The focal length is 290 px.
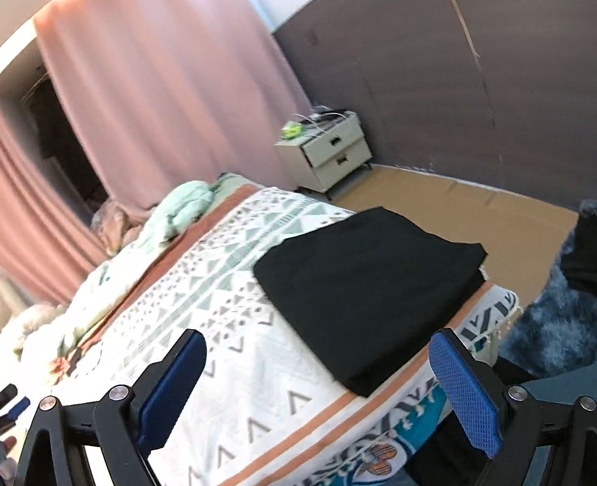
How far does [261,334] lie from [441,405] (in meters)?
0.354

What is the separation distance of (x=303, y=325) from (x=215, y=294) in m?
0.408

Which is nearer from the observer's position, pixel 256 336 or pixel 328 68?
pixel 256 336

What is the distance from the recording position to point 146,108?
1.466 m

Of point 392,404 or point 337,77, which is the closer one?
point 392,404

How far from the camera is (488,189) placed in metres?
1.105

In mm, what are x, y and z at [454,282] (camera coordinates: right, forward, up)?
(205, 343, -51)

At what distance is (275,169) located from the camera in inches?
74.58

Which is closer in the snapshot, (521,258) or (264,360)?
(264,360)

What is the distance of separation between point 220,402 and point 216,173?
1.595 m

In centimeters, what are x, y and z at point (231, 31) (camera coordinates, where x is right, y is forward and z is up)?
(-46.0, 149.3, 137.7)

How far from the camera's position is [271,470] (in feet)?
1.035

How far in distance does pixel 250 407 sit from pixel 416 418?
0.267 metres

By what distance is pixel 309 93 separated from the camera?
1869 millimetres

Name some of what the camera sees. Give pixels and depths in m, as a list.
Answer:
- fluffy blue-grey rug (561, 328): 0.532 m
- garment (369, 286): 0.415 m

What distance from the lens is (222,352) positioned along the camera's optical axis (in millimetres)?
558

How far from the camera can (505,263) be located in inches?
31.80

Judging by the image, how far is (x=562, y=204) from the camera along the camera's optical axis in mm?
779
